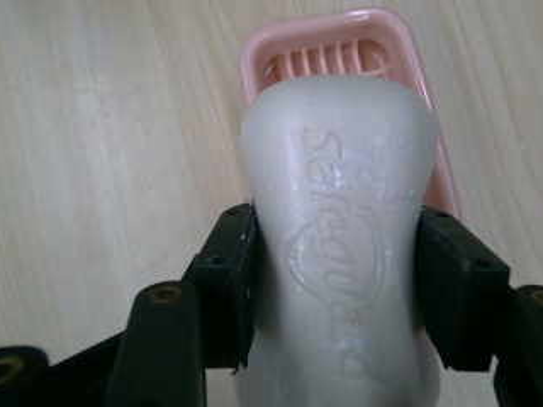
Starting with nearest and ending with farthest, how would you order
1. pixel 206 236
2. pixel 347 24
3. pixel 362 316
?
pixel 362 316, pixel 347 24, pixel 206 236

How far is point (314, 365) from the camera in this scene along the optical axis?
6.5cm

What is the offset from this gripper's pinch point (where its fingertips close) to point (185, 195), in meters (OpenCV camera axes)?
(-0.061, -0.010, 0.086)

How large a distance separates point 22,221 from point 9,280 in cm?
3.0

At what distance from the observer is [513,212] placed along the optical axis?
19.2 cm

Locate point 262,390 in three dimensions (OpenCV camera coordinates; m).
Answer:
(-0.002, 0.038, 0.074)

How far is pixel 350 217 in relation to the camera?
0.07 metres

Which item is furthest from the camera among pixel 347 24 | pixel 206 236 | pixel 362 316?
pixel 206 236

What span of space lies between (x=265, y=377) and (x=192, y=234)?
12.9 centimetres

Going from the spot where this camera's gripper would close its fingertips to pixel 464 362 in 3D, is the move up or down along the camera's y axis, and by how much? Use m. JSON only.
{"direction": "down", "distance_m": 0.022}

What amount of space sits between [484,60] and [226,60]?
0.480ft

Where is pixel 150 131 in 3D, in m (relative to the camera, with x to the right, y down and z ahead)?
(-0.064, -0.039, 0.202)

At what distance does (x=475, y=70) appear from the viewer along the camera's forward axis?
20.1 centimetres

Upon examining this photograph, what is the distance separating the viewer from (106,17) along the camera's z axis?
0.690ft

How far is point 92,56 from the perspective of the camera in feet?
0.68

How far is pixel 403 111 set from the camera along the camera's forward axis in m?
0.07

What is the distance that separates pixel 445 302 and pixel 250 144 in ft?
0.16

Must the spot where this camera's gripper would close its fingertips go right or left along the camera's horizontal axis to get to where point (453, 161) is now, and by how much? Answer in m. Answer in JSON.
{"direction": "right", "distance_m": 0.084}

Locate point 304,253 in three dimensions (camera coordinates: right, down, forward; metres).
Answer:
(0.006, 0.009, 0.069)

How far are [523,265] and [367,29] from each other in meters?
0.15

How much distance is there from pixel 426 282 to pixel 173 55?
0.19m

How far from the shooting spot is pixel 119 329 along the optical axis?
0.19 meters

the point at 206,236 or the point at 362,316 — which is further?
the point at 206,236

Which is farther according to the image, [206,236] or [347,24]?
[206,236]

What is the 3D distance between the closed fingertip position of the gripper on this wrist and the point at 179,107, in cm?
12.7

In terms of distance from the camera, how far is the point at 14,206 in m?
0.20
